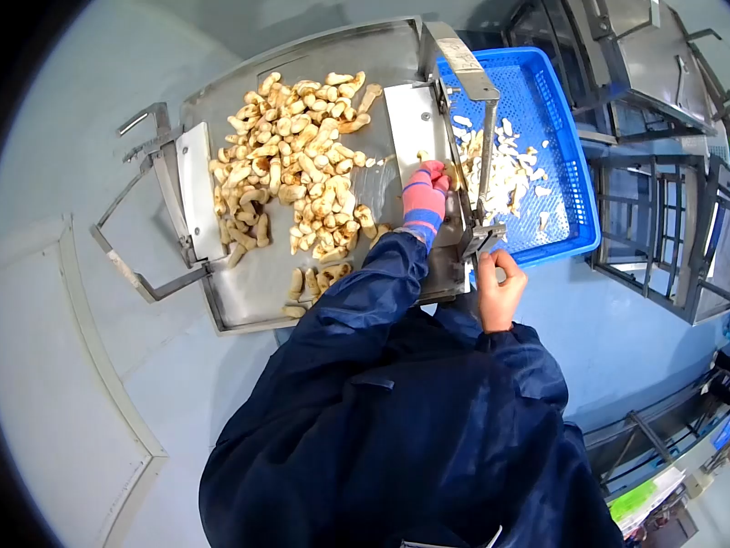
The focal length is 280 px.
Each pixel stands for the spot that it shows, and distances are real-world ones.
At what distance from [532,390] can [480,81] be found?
378 mm

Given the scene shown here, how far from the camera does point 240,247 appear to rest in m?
0.543

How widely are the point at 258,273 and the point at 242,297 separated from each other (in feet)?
0.241

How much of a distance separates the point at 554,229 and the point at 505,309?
1.735ft

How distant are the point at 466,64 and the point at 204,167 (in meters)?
0.530

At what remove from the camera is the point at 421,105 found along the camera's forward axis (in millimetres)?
433

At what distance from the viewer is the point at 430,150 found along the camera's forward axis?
0.451 metres

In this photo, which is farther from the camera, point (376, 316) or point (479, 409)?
point (376, 316)

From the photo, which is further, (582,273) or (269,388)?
(582,273)

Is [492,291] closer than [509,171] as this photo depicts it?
Yes

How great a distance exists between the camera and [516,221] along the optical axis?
681 millimetres

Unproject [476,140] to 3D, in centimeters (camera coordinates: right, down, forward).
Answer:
(28.1, -36.3, 64.6)

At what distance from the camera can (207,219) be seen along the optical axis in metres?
0.531

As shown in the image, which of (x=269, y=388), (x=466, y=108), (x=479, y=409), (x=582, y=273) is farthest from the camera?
(x=582, y=273)

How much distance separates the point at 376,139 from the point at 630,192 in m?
1.565

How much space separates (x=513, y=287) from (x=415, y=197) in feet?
0.652

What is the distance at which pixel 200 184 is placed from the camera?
0.511 m

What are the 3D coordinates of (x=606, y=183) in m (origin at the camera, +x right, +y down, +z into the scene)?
(1.160, -0.485, 0.952)

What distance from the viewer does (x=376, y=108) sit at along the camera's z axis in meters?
0.460

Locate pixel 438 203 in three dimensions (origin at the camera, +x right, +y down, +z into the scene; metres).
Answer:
(0.108, -0.106, 0.403)

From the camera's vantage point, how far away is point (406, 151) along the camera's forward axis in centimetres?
46.0

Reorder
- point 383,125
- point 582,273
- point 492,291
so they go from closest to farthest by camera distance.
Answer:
1. point 492,291
2. point 383,125
3. point 582,273

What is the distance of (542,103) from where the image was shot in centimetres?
57.5
